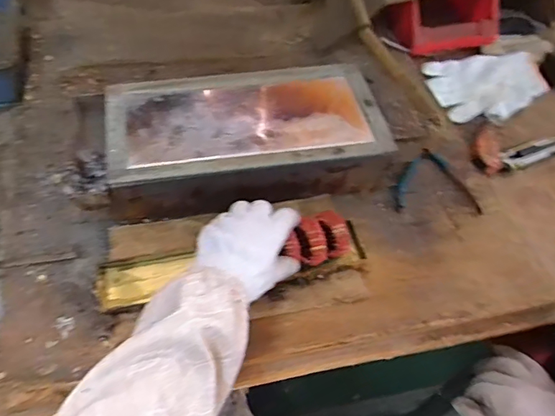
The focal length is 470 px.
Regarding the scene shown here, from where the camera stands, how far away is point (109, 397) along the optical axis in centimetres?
30.6

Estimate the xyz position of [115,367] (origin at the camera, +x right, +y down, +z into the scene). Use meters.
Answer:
(-0.118, 0.116, 0.336)

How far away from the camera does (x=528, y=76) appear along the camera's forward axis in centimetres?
81.0

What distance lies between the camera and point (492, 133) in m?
0.712

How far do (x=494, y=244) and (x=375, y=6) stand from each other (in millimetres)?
439

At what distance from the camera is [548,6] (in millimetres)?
877

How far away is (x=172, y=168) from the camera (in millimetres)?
517

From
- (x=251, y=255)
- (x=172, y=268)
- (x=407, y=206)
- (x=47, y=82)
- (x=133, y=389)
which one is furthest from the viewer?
(x=47, y=82)

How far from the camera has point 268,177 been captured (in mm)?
547

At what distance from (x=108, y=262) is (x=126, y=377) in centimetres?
22.8

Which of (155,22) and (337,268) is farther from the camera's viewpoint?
(155,22)

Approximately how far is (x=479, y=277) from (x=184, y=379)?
37.4 cm

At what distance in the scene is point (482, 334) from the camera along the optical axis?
21.44 inches

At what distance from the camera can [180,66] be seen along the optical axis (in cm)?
76.3

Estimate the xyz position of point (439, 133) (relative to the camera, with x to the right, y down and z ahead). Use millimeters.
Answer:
(223, -104, 673)

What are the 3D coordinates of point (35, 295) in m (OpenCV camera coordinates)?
(-0.265, 0.096, 0.501)

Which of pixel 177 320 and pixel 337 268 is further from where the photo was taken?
pixel 337 268

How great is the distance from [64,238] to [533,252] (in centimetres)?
56.4

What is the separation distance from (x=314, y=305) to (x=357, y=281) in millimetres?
57

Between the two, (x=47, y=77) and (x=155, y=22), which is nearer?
(x=47, y=77)

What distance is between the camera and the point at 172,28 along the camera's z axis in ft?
2.675

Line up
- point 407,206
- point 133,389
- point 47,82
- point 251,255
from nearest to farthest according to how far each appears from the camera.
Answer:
point 133,389 → point 251,255 → point 407,206 → point 47,82

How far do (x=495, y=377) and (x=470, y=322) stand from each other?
0.070 meters
